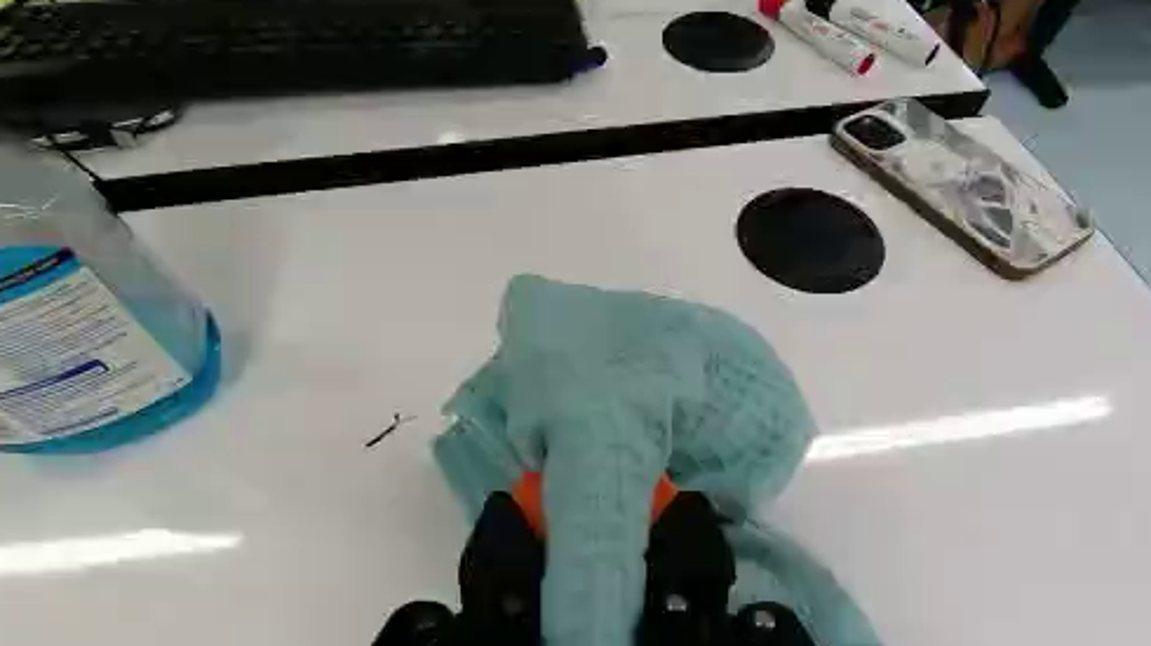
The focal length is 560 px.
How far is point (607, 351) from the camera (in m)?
0.15
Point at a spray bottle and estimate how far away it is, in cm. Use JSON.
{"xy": [41, 325], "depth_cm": 20.5}
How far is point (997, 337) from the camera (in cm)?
31.1
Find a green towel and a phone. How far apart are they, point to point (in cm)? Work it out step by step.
Green towel: at (628, 384), depth ~ 14.2 cm
Phone: at (964, 184), depth ~ 36.2 cm
Gap in the image plane ~ 26.7 cm
Depth gap = 36.2 - 14.2 = 22.0 cm
Total distance = sqrt(gap in the image plane**2 + depth gap**2) = sqrt(26.7**2 + 22.0**2) = 34.6 cm
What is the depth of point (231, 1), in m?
0.42
